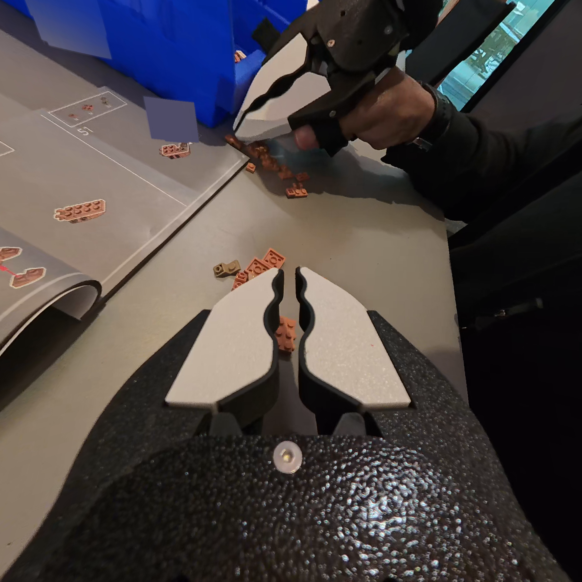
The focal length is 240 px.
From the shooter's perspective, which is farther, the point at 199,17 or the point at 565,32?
the point at 565,32

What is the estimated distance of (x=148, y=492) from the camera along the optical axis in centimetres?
4.4

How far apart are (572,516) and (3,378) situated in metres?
0.34

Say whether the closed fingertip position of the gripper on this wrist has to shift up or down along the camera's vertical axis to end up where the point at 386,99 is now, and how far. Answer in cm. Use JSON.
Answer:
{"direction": "up", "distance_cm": 16.4}

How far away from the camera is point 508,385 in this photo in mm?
208

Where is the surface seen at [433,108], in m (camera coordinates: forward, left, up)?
(0.255, -0.149, 0.191)

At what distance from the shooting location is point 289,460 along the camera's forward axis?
0.05 metres

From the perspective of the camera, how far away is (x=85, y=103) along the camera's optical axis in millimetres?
192

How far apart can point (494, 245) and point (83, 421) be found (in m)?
0.37

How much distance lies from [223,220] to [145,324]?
10.0 cm

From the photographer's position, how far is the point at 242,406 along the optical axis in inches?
2.64

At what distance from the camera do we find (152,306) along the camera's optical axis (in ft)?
0.49

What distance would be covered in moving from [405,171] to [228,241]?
0.32 m

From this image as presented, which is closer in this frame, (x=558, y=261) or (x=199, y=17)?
(x=199, y=17)

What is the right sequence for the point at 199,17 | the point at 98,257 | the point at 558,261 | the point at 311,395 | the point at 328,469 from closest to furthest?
the point at 328,469 → the point at 311,395 → the point at 98,257 → the point at 199,17 → the point at 558,261

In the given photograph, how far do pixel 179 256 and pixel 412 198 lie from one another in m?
0.32

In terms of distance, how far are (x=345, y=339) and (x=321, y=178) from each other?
0.796ft

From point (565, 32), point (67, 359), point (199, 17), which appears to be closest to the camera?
point (67, 359)

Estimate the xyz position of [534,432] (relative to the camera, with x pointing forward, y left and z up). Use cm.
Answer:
(18.6, -18.5, -10.8)

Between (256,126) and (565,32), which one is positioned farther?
(565,32)

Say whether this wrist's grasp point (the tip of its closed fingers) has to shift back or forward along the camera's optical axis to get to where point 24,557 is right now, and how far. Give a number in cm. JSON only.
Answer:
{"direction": "back", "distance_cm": 10.2}

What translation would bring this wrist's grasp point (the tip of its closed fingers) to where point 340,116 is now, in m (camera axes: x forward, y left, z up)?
(0.065, -0.043, 0.138)

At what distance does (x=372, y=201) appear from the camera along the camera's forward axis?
29.8 centimetres

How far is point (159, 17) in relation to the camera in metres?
0.18

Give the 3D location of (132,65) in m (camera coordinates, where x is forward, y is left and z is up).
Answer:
(0.216, 0.140, 0.200)

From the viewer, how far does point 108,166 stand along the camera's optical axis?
0.18 metres

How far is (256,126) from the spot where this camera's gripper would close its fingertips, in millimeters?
158
